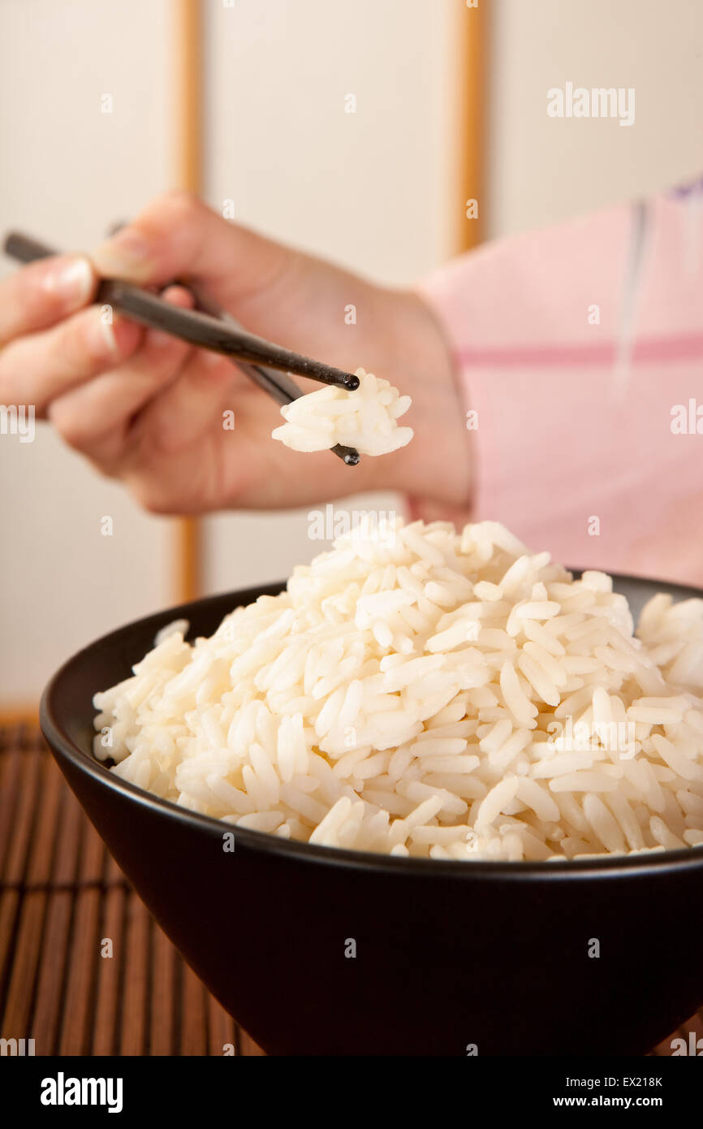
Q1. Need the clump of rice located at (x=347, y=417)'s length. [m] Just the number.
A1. 0.027

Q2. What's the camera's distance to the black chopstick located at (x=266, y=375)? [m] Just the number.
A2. 0.353

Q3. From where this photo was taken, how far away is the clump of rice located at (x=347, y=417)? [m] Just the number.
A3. 0.311

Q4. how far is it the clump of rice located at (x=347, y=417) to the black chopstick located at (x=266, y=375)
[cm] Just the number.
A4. 4.7

